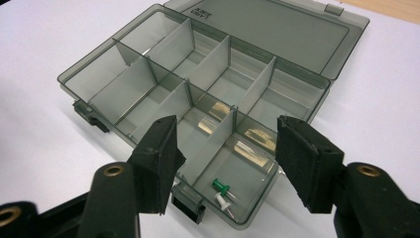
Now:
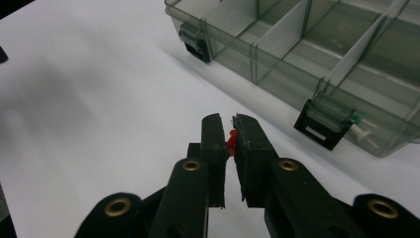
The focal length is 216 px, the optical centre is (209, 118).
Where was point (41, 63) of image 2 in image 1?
out of view
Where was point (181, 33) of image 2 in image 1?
[75, 109]
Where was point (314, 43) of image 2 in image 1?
[202, 111]
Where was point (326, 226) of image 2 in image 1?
on the gripper
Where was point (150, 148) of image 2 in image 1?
hidden
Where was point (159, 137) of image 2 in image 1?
hidden
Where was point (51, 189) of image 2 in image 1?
out of view
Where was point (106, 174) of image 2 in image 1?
out of view
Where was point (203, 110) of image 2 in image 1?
hidden
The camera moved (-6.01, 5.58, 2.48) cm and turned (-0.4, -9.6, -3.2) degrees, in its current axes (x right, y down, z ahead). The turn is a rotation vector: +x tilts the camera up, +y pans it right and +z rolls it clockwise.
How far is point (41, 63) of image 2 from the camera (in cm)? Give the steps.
Match in image 1: out of view, so can't triangulate
Estimated depth ≈ 23.9 cm
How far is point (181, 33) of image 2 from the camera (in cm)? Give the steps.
Match in image 1: (75, 109)
Lens distortion: small
Corrected for the turn = (75, 109) rotated by (0.4, 9.6, 3.2) degrees = (121, 102)
Shift in y = 102 - 33 = 69 px
Pixels from centre = 102 - 118 = -16 px
Depth = (focal length * move down - pixels from centre * move ahead) / shift = (216 * 5.58 - (-16) * 2.48) / 69 = (1205.28 - (-39.68)) / 69 = 1244.96 / 69 = 18.0 cm
